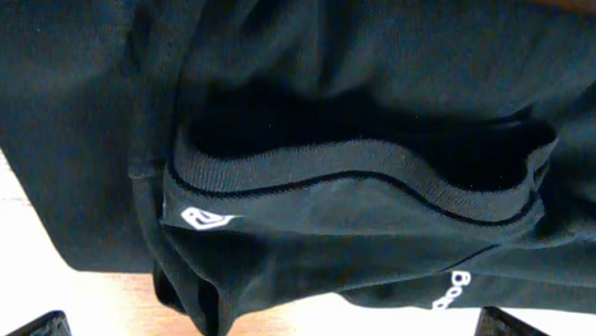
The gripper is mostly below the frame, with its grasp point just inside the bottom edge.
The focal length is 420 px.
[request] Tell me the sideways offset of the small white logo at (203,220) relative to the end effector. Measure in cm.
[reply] Left 2.6 cm.
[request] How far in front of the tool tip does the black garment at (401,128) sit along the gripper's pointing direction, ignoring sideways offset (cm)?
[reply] 9.1 cm.
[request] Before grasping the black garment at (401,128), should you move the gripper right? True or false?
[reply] True.
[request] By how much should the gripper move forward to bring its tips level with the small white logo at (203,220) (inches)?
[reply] 2.3 in.
